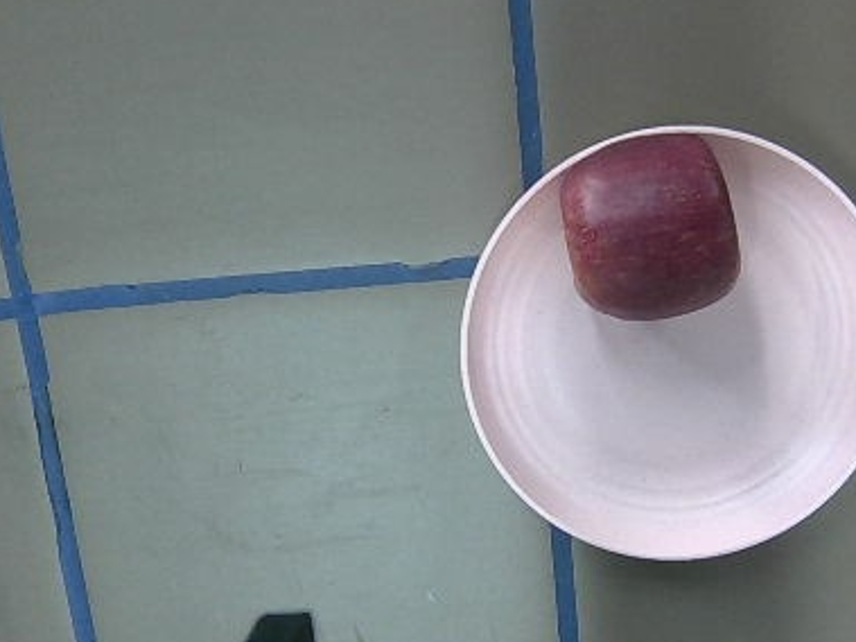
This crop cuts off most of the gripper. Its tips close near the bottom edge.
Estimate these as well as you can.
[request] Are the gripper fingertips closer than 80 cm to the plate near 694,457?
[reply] Yep
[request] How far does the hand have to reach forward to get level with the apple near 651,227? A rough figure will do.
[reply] Approximately 26 cm
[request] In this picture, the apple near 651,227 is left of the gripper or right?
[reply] Right
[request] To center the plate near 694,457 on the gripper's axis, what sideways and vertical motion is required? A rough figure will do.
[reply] Right by 5 cm, then down by 7 cm
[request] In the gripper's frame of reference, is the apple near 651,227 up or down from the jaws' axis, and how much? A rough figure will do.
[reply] Up by 5 cm
